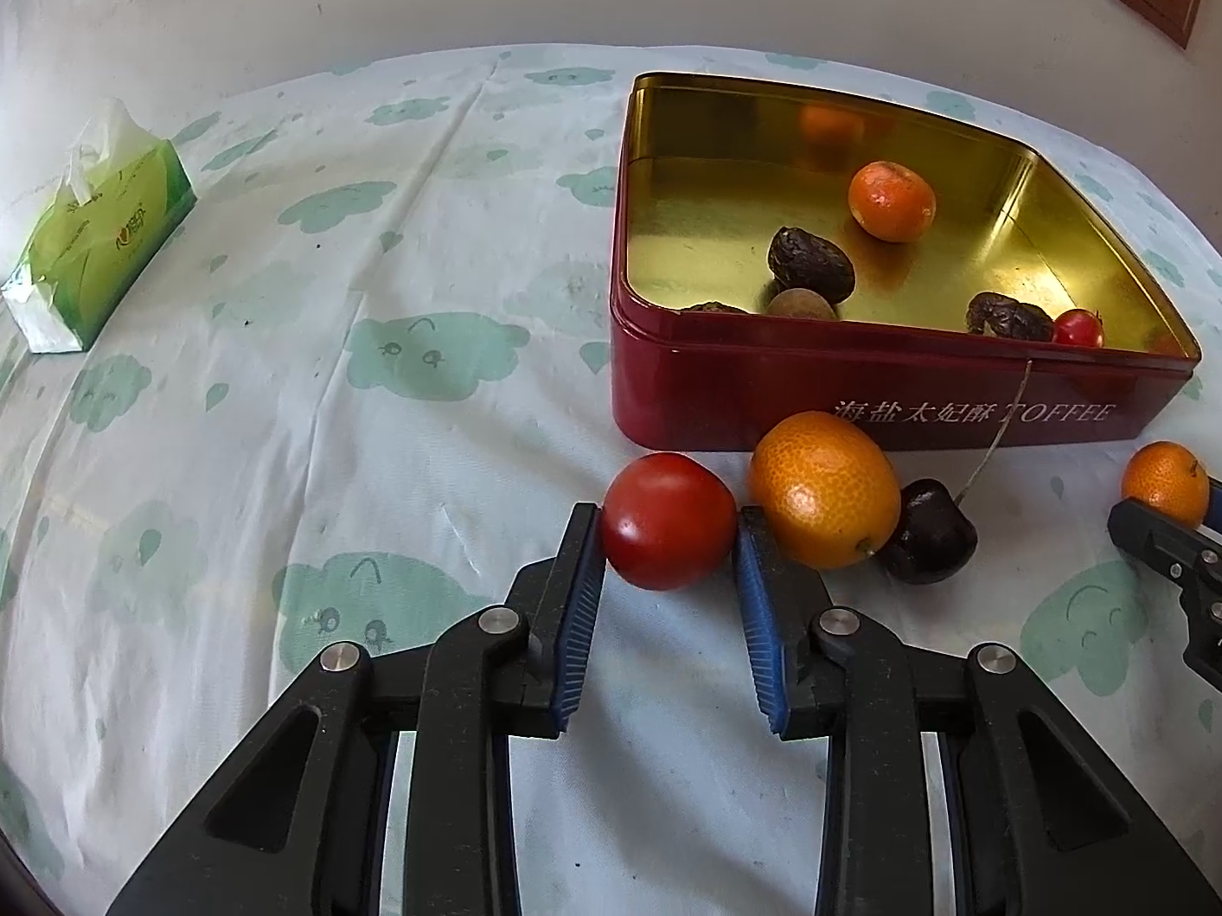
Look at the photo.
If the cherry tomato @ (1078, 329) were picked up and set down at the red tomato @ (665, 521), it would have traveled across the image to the left.
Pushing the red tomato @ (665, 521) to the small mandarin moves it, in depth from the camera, farther
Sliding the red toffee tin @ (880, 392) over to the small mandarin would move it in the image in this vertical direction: up.
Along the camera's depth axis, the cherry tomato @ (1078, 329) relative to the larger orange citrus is farther.
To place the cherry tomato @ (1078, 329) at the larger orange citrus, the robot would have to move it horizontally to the left in the image.
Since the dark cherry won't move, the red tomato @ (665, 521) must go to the right in the image to meet it.
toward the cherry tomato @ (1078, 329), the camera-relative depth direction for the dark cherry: farther
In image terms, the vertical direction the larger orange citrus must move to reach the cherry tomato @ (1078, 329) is up.
